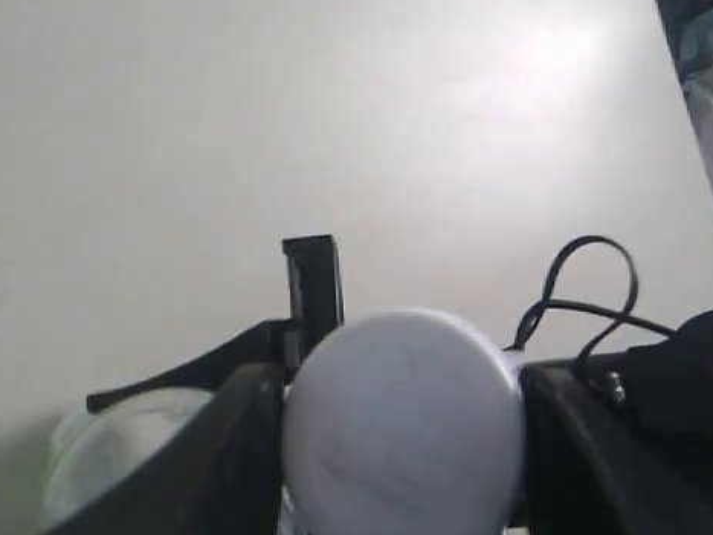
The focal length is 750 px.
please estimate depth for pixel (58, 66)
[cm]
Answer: 36.4
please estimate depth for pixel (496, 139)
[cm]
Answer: 53.7
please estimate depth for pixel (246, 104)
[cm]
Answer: 41.9
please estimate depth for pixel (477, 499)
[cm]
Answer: 8.1
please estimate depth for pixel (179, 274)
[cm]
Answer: 38.4
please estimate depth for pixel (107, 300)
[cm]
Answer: 36.3
